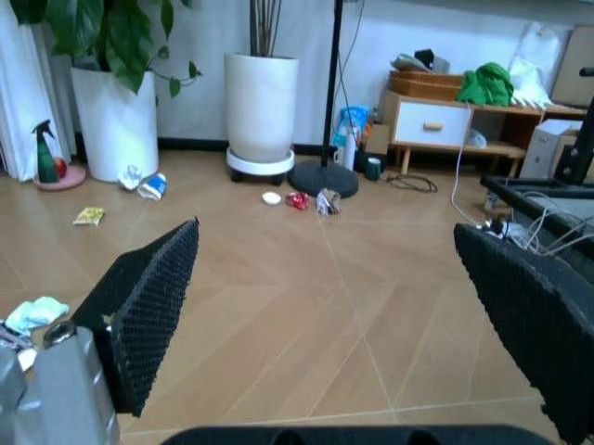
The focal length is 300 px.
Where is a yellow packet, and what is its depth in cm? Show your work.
Position in the image: (91, 215)
Endpoints: (78, 215), (102, 216)
Size in the image = √((102 - 78)² + (216 - 215)²) = 24 px
Physical size ≈ 9.5 cm
Distance = focal length · physical size / size in the image = 300 · 9.5 / 24 = 118.8 cm
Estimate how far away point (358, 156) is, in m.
1.942
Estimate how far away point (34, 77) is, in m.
1.398
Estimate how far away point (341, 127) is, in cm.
205.8
